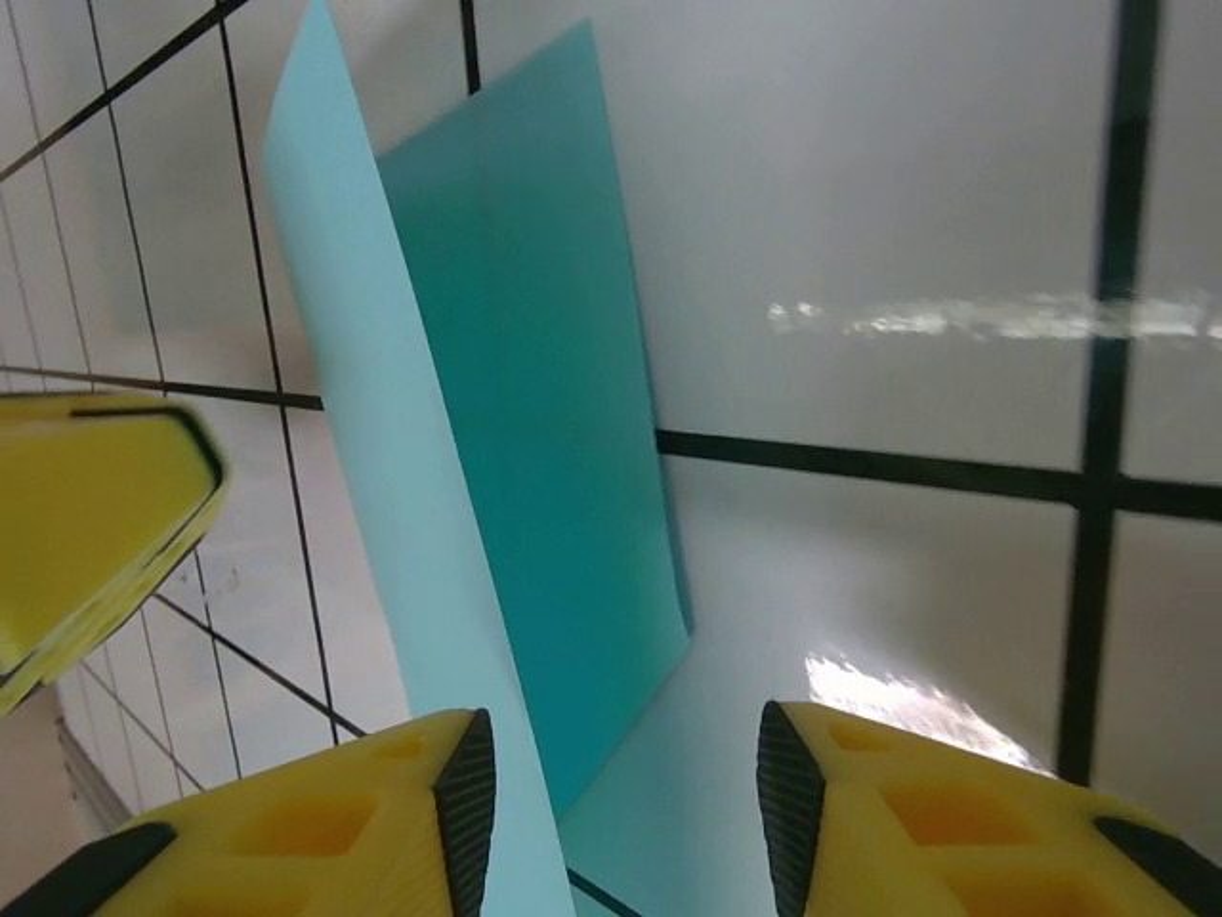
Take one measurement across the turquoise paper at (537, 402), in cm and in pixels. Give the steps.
True size: about 12.8 cm
Edges: (484, 89), (600, 767)
Size in pixels = sqrt((600 - 484)^2 + (767 - 89)^2) = 688 px
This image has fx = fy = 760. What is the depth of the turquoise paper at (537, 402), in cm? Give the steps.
Distance = focal length * true size / size in pixels = 760 * 12.8 / 688 = 14.1 cm
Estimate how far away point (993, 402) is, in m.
0.086
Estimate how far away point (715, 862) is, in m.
0.134
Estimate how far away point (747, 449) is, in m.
0.111
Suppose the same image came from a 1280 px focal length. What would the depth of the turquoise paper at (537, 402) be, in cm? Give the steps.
Distance = focal length * true size / size in pixels = 1280 * 12.8 / 688 = 23.8 cm
